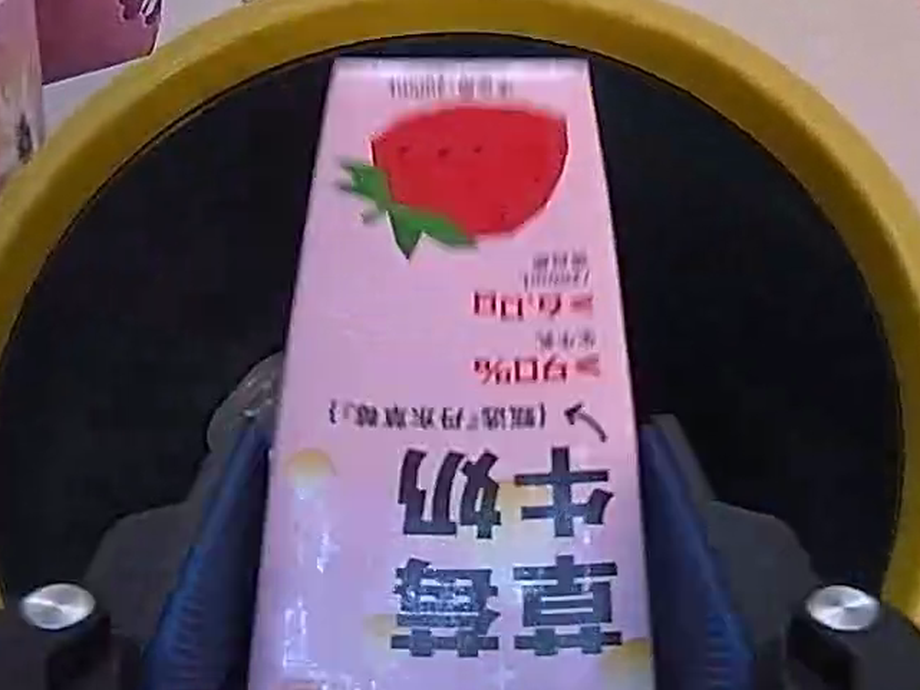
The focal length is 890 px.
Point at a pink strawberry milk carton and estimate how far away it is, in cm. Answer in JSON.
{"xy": [451, 587], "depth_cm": 9.2}
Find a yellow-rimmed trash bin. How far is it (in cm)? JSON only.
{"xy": [794, 314], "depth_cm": 20.5}
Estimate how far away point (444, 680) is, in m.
0.085
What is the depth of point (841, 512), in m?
0.175
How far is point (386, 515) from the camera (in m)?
0.098
